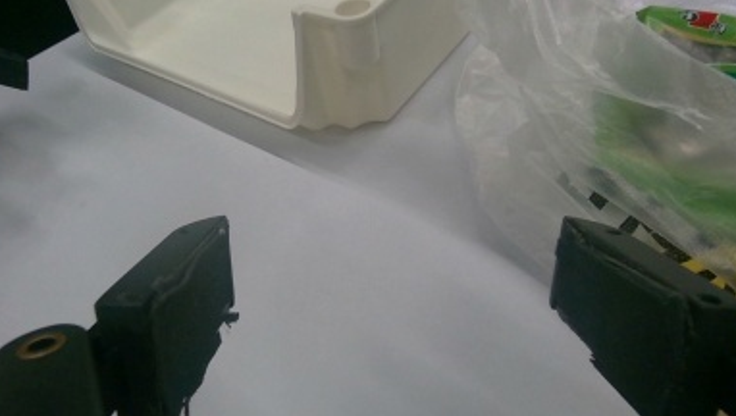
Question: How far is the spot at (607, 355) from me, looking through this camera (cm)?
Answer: 8.0 cm.

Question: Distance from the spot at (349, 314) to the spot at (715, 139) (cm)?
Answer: 14.2 cm.

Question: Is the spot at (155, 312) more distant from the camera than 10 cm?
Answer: No.

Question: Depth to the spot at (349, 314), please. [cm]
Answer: 18.6 cm.

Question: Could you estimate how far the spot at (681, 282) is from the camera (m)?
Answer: 0.069 m.

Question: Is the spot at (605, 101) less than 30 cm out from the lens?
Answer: Yes.

